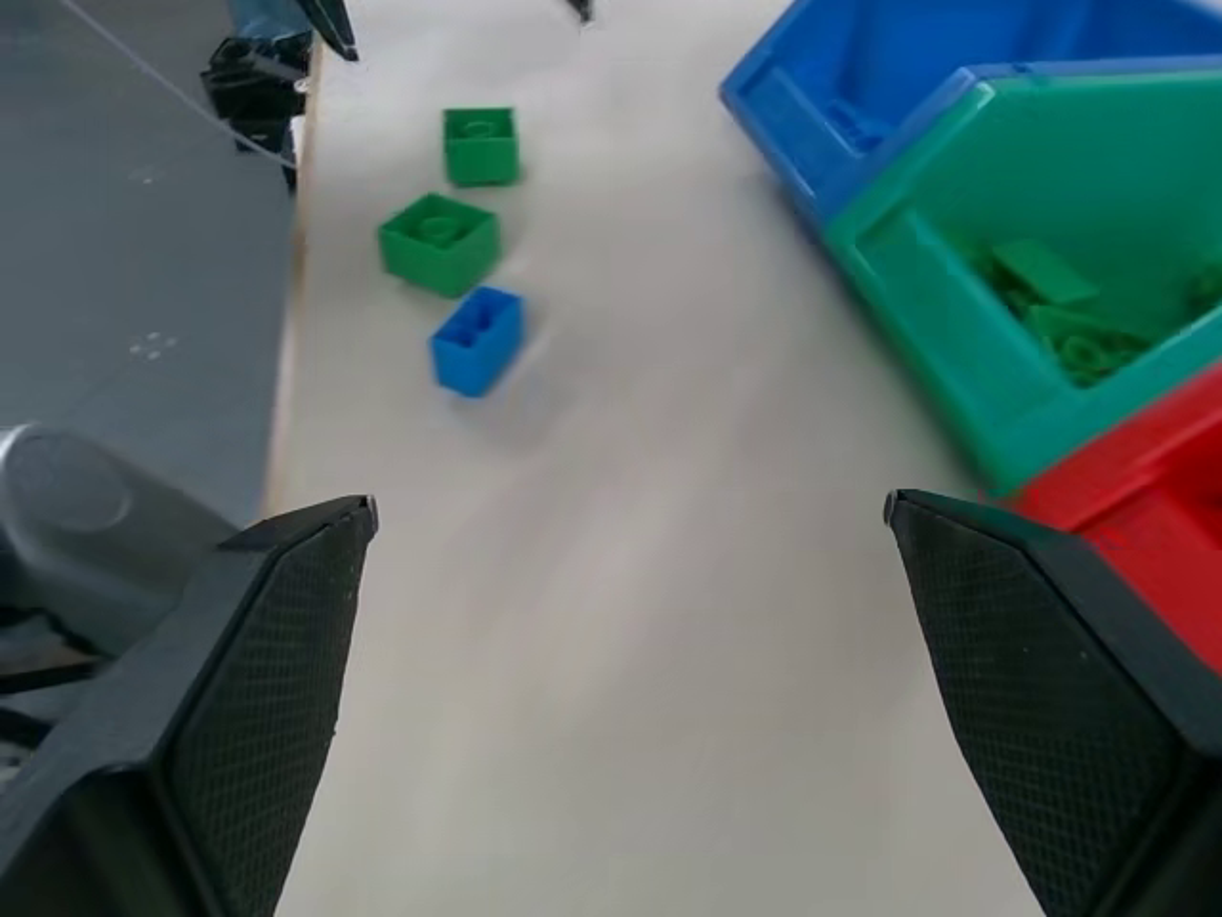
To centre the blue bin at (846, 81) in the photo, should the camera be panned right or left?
right
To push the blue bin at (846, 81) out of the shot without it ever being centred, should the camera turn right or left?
left
